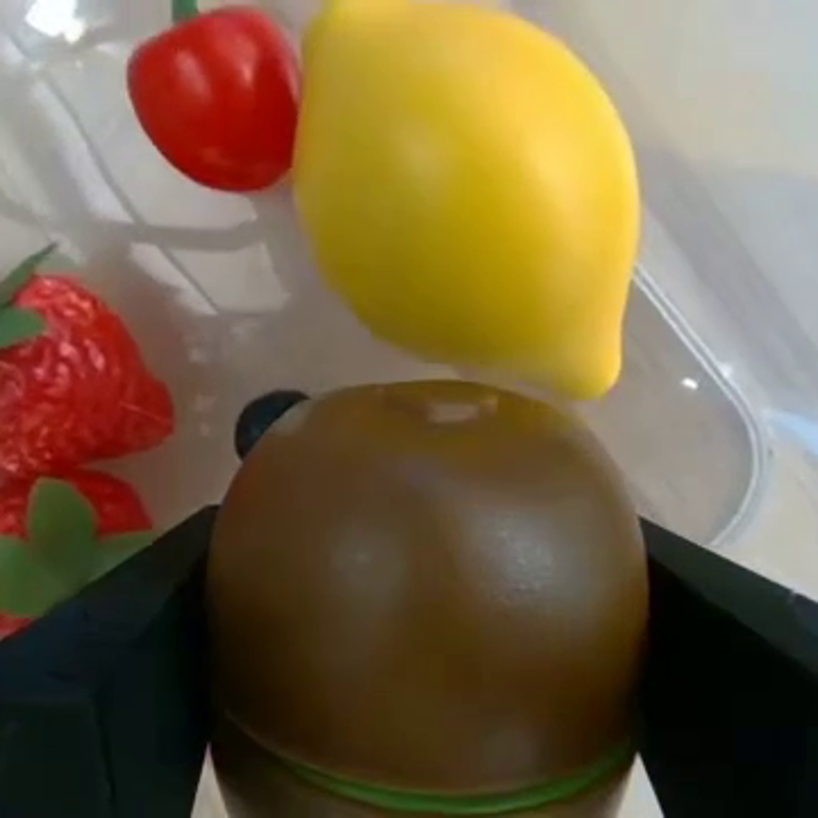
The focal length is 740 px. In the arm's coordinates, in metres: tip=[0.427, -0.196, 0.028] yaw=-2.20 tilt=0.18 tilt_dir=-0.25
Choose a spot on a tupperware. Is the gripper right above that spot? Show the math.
Tupperware: at (698, 389)
Spot straight below the gripper: (416, 538)
Error right in the picture ≈ 0.052 m
Error up in the picture ≈ 0.017 m
Picture right, in the arm's axes = (cos(yaw), sin(yaw)) = (cos(-2.20), sin(-2.20)) = (-0.589, -0.808)
Picture up, in the arm's axes = (-sin(yaw), cos(yaw)) = (0.808, -0.589)
Move = error right × picture right + error up × picture up = 0.052 × (-0.589, -0.808) + 0.017 × (0.808, -0.589) = (-0.017, -0.052) m
Target = tip + move = (0.427, -0.196) + (-0.017, -0.052) = (0.410, -0.248) m
Length of the move = √((-0.017)² + (-0.052)²) = 0.055 m
Lined up (within 0.02 m)? 0.055 ≥ 0.02, so no
